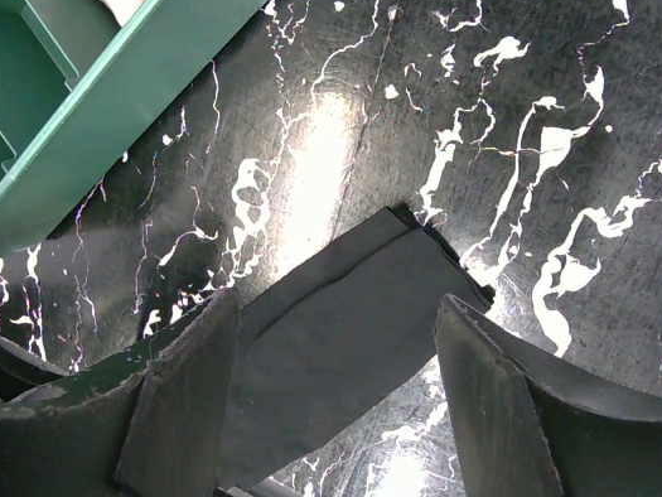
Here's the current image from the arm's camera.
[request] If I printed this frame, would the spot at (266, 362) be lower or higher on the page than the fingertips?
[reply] Lower
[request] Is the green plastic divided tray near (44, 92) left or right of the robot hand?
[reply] Left
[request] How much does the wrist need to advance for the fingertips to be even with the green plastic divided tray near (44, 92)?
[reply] About 164 mm
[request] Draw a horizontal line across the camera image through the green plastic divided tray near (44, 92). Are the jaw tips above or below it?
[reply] Below
